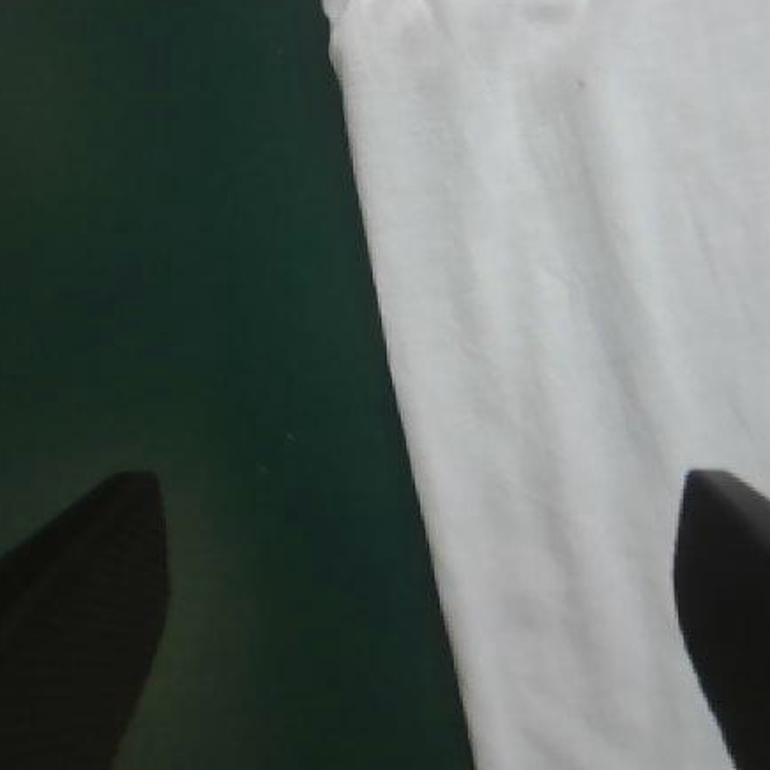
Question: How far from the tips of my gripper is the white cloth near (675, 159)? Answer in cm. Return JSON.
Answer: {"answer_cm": 20.0}

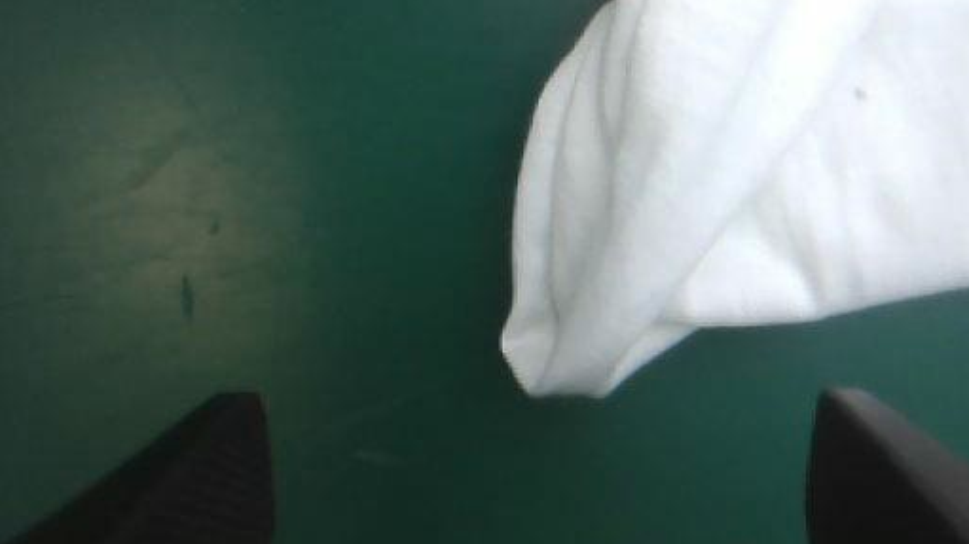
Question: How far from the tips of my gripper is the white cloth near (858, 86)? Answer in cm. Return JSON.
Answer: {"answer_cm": 9.3}

